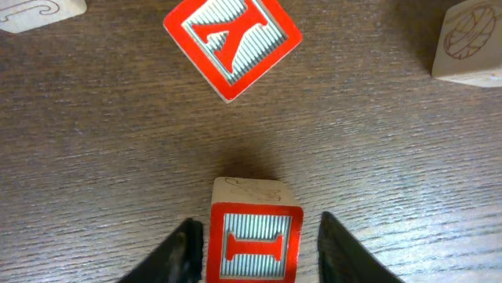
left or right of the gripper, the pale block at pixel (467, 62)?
right

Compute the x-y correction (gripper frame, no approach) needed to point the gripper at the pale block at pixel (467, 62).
83 millimeters right, 57 millimeters up

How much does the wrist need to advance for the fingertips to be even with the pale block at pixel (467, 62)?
28 millimeters

